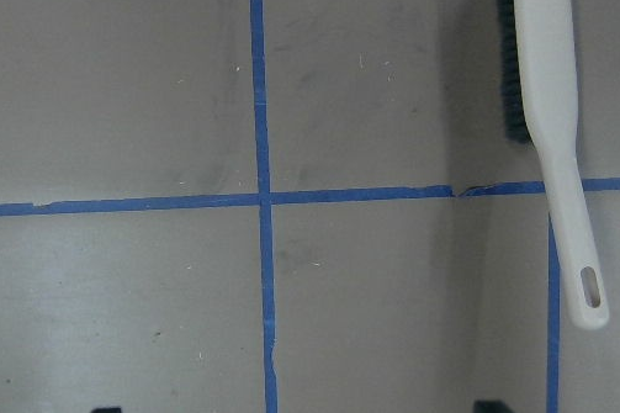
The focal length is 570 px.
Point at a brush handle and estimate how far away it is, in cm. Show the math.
Position in the image: (582, 276)
Edge pixels: (556, 154), (591, 328)
Size in the image = √((591 − 556)² + (328 − 154)²) = 177 px
Real size ≈ 12.4 cm
Depth = focal length × real size ÷ size in the image = 570 × 12.4 ÷ 177 = 39.9 cm
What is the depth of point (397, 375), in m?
0.482
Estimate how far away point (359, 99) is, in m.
0.462
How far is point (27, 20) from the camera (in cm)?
45.7
